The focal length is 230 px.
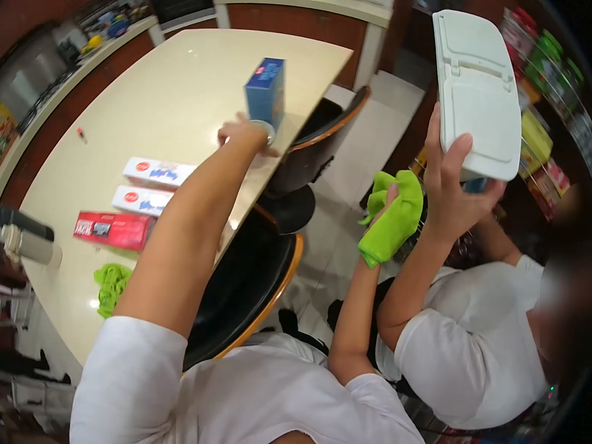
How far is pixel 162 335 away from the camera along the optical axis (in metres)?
0.12

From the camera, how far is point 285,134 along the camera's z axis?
1.885ft

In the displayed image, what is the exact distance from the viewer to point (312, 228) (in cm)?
141.4

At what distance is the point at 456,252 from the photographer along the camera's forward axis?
2.581 ft

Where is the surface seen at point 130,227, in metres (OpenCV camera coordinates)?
(-0.219, 0.009, 0.243)

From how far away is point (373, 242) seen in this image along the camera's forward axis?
1.084 ft

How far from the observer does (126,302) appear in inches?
5.17

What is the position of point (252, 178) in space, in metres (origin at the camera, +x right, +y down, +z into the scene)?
(-0.100, -0.102, 0.514)

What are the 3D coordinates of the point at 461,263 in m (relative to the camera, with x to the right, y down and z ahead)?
(0.747, 0.185, 0.803)

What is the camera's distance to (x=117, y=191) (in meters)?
0.29

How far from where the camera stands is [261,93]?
410mm

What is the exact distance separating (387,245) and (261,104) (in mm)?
366

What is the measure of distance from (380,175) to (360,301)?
0.25m

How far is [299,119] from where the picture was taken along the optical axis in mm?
608
